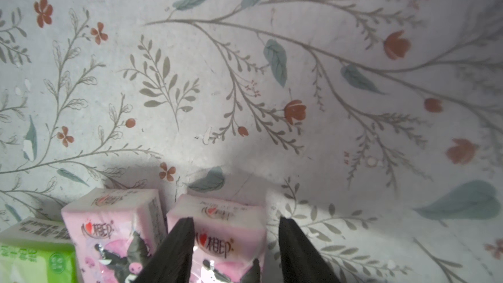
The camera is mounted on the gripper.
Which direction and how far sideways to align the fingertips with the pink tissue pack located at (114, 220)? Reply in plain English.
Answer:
To be in line with the pink tissue pack located at (114, 220), the fingertips should slide 0.067 metres left.
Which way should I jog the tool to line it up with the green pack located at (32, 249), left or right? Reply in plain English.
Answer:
For alignment with the green pack located at (32, 249), the direction of travel is left.
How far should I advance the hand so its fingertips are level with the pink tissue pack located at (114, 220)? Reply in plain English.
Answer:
Moving straight along its axis, the tool tip reaches the level of the pink tissue pack located at (114, 220) after 0.009 metres.
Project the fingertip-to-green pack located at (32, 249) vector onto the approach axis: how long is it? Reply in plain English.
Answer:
The gripper's remaining advance to be level with the green pack located at (32, 249) is 0.015 metres.
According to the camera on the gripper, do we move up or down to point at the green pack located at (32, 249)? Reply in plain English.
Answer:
In the camera picture, the vertical way to aim at the green pack located at (32, 249) is down.
